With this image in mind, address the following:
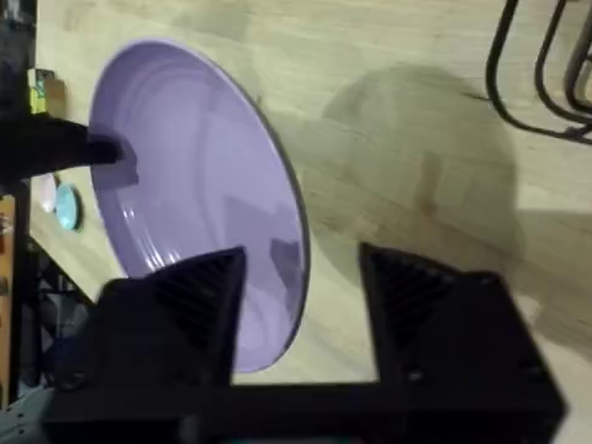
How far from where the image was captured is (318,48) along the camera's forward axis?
392 millimetres

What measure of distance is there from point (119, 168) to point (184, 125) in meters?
0.07

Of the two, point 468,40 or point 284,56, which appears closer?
point 468,40

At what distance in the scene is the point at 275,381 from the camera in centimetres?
47.4

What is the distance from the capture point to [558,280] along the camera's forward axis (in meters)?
0.29

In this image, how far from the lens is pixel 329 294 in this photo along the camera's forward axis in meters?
0.41

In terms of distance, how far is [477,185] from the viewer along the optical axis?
1.034ft

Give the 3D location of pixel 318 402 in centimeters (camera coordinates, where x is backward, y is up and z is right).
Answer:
(-10.8, -4.3, 0.5)

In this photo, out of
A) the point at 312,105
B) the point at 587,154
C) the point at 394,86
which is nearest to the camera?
the point at 587,154

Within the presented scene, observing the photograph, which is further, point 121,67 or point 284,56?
point 284,56

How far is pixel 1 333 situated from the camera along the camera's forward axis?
4.715 ft

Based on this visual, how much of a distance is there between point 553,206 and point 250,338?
20.6 cm

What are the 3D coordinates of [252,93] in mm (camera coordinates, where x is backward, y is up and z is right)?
(-451, 130, -44)

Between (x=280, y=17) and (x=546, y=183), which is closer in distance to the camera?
(x=546, y=183)

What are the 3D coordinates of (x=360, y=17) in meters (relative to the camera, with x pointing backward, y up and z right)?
(-0.362, 0.165, 0.052)

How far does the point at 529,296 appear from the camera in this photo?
0.985ft

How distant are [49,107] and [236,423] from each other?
2.563 ft

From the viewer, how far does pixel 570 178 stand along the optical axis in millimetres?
278

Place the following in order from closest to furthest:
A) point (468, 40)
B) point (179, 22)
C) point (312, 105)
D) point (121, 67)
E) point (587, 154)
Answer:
point (121, 67) → point (587, 154) → point (468, 40) → point (312, 105) → point (179, 22)

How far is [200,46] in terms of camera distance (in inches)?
19.63

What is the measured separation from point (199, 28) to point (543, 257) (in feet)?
1.35

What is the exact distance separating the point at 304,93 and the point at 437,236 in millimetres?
176

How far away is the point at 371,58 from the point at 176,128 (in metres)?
0.19
